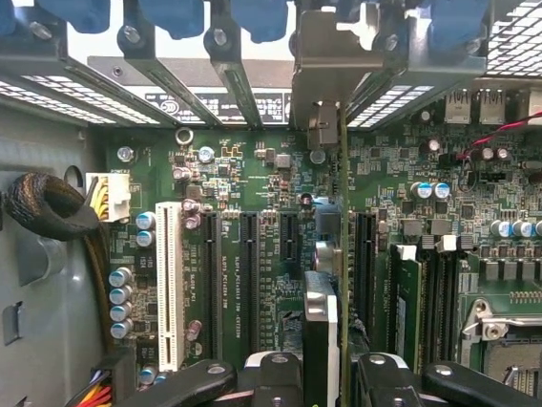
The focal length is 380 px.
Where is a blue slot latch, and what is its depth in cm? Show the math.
Pixel: (171, 3)
Edges: (141, 10), (203, 10)
Size in pixels = 203 − 141 = 62 px
Real size ≈ 1.3 cm
Distance = focal length × real size / size in pixels = 380 × 1.3 / 62 = 8.0 cm
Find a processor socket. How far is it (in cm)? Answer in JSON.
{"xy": [528, 347], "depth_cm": 21.1}
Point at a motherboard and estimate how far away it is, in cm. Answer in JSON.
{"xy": [247, 184], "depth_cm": 19.9}
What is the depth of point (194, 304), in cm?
20.1
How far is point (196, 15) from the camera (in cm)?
8.1
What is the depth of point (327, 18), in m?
0.088
